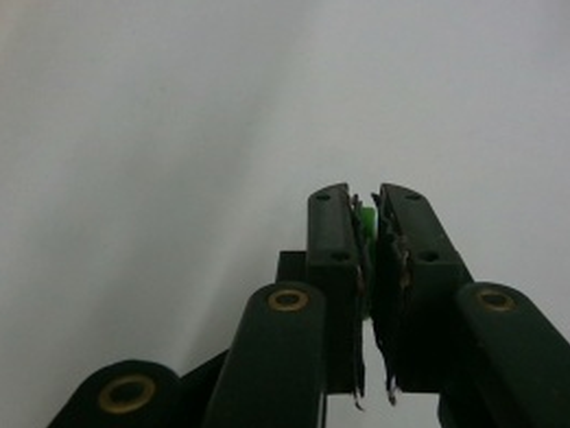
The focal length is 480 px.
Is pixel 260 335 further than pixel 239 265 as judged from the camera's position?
No

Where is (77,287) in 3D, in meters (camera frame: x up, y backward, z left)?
(-0.022, -0.144, 0.061)

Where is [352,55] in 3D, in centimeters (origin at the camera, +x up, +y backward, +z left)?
(6.0, -17.8, -2.6)

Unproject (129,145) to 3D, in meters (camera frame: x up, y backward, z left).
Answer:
(0.023, -0.162, 0.051)

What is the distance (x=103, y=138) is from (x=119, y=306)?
0.06 meters

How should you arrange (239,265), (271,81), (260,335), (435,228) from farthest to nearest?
(271,81), (239,265), (435,228), (260,335)

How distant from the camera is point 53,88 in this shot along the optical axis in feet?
0.56

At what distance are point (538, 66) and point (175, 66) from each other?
0.14 m

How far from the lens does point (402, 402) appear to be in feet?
0.44

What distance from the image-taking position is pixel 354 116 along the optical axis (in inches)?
6.60

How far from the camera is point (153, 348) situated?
0.14m

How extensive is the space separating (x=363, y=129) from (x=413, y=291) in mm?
98

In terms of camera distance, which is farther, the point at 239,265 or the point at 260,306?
the point at 239,265

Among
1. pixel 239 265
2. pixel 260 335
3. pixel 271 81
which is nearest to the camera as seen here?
pixel 260 335

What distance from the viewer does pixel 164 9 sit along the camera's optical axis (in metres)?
0.18

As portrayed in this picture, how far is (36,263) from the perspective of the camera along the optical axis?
14.7cm

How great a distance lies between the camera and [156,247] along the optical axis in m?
0.15

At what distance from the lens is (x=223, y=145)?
16.3 centimetres

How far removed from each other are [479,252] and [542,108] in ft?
0.21

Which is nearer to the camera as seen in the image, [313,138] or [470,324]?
[470,324]

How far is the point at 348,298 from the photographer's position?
3.16 inches

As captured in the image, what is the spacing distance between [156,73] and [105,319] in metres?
0.09
